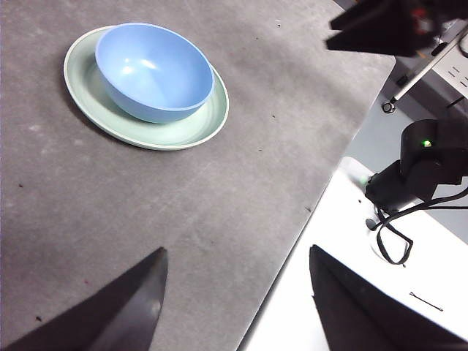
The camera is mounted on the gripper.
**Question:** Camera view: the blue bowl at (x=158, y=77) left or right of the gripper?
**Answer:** left

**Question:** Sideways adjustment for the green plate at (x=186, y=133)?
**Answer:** 7.0 cm left

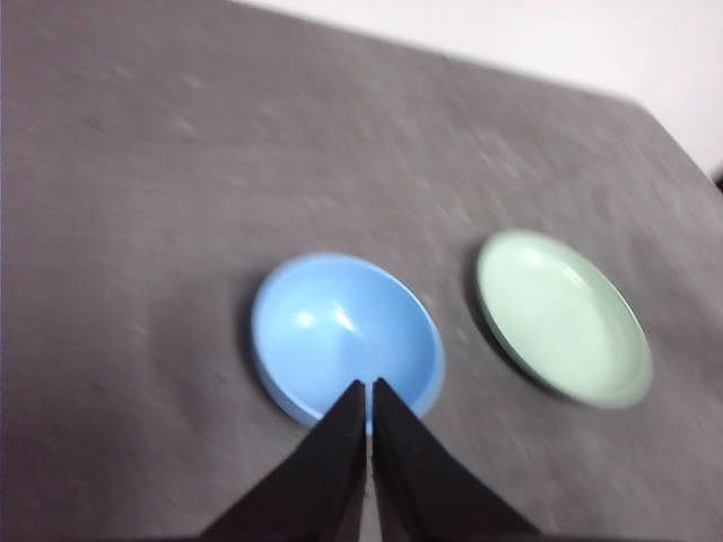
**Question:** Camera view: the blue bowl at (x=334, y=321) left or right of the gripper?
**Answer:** left

